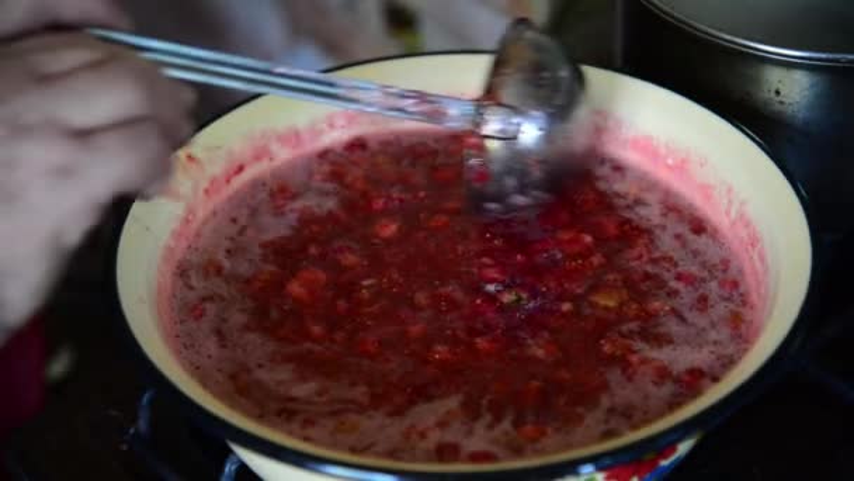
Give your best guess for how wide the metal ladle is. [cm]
Best guess: 9.2 cm.
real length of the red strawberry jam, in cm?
Around 29.6 cm, longest side.
